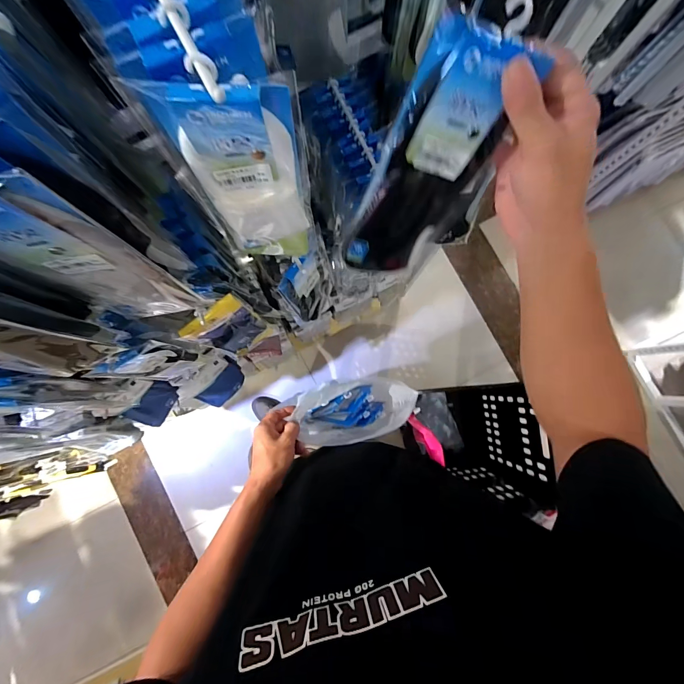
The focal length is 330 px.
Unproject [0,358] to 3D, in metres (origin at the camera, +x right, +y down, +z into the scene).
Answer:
(-0.311, 0.016, 0.290)

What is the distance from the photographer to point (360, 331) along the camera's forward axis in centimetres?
162.1

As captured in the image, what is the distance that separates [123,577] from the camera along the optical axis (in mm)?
1560

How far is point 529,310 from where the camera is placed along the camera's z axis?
13.09 inches

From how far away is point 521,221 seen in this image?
0.288m

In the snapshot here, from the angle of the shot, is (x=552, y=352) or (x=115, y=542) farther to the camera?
(x=115, y=542)

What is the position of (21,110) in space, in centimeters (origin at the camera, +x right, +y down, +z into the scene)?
(-20.7, -14.8, 21.3)

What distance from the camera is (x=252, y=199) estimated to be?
30.5cm

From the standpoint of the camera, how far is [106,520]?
1514 mm

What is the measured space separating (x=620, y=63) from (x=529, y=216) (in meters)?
1.334

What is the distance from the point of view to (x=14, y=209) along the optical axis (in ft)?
0.634

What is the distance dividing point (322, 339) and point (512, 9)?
141.5 centimetres

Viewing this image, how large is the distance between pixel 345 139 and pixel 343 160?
2.7 cm

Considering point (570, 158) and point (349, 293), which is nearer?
point (570, 158)

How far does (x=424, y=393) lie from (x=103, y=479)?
1747 mm

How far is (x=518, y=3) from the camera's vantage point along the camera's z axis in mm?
218

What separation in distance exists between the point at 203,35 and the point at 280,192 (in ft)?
0.367

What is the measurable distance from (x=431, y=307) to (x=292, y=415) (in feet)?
3.956

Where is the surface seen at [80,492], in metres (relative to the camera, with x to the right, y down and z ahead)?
(-1.368, 0.792, 1.643)

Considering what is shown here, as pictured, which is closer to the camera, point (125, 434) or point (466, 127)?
point (466, 127)

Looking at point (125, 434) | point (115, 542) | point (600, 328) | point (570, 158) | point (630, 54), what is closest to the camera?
point (570, 158)

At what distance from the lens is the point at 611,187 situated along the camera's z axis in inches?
54.36

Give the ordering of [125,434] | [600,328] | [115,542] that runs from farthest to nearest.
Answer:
[115,542] → [125,434] → [600,328]
